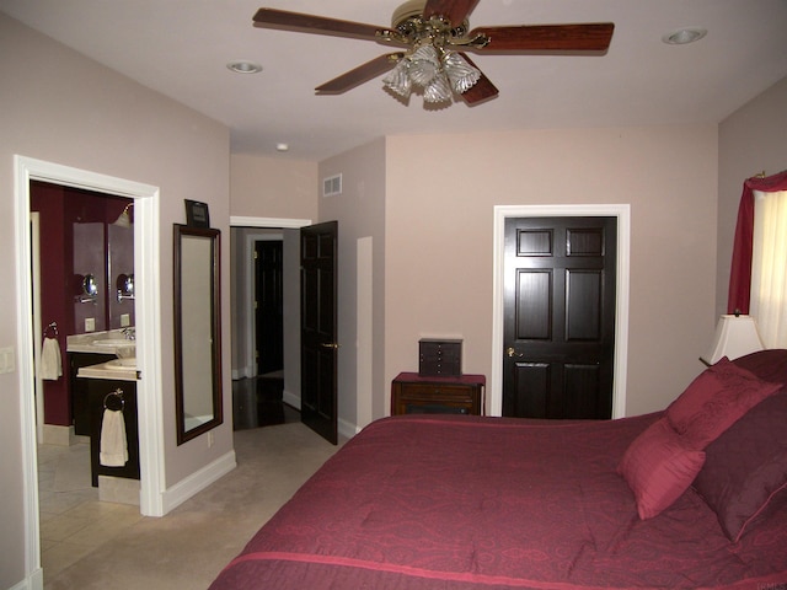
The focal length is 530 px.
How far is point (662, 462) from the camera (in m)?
1.770
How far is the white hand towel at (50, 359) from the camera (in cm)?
459.4
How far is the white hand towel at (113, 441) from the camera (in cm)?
349.4
